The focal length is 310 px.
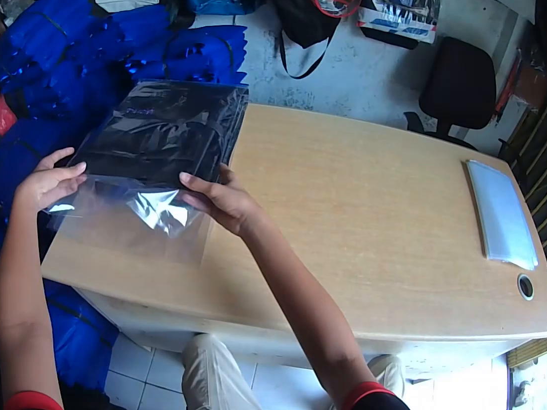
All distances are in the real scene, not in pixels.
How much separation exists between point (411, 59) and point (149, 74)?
1263 millimetres

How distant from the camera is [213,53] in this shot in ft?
2.824

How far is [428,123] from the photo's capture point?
5.439 ft

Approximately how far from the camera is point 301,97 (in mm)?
1679

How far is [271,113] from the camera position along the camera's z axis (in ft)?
2.531

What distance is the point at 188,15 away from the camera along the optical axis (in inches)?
49.85

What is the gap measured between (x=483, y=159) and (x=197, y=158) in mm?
929

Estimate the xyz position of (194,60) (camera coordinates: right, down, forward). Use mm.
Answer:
(-229, -452, 856)

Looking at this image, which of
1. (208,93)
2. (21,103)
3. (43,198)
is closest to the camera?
(43,198)

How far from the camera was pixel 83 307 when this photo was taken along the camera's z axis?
73.2 cm

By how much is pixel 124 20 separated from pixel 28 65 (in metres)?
0.384

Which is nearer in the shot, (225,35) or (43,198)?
(43,198)

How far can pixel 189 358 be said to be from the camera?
61.0 centimetres

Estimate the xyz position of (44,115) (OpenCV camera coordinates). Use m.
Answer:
(-0.908, -0.390, 0.956)

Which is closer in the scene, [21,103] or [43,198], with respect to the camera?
[43,198]

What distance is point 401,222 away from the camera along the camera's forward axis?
607 mm

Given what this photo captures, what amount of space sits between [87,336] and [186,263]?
2.040ft

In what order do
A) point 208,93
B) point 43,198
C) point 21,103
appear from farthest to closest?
point 21,103
point 208,93
point 43,198

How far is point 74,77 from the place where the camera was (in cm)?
95.8

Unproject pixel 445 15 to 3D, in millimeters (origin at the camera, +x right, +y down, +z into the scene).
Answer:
(882, -924, 1125)

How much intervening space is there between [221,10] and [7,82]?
0.955 meters

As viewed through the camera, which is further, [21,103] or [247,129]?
[21,103]

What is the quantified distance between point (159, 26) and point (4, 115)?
756mm
